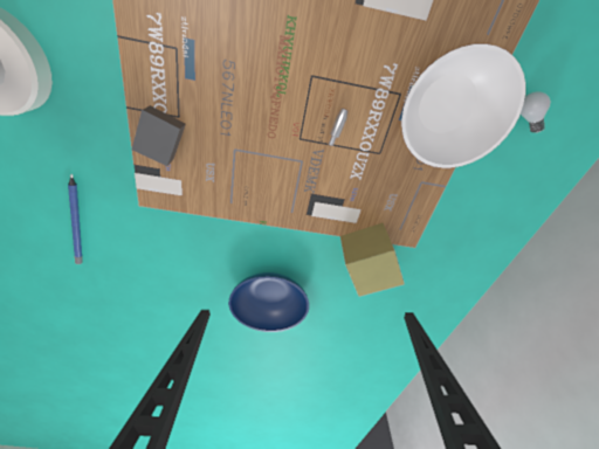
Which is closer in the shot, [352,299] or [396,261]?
[396,261]

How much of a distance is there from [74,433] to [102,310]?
1.536 feet

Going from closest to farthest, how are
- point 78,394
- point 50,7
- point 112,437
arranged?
point 50,7 < point 78,394 < point 112,437

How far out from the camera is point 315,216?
0.365m

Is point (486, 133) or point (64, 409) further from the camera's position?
point (64, 409)

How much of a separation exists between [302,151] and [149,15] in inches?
6.92

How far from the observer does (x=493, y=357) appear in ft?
2.195

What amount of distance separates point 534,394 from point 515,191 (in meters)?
0.460

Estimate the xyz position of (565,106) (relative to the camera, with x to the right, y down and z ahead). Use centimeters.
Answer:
(26.1, -11.5, 29.6)

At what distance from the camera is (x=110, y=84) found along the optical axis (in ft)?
0.935

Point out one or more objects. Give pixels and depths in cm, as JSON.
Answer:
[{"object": "pen", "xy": [75, 220], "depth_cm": 36.0}, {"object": "block", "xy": [158, 136], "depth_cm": 29.2}, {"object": "cube", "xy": [371, 260], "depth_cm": 33.1}, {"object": "bulb", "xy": [535, 110], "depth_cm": 27.6}, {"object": "plug", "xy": [338, 125], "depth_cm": 29.4}, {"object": "bowl", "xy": [463, 105], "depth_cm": 29.0}]

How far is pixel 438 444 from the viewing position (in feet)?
2.546

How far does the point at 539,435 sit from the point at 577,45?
63.0 centimetres

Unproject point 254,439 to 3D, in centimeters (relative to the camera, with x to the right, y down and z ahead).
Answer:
(-10.6, 50.3, 70.6)

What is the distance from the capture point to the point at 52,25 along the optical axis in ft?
0.849

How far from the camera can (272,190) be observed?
0.345 metres

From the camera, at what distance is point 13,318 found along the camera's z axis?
47.0 cm

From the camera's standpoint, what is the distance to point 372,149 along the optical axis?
318 millimetres
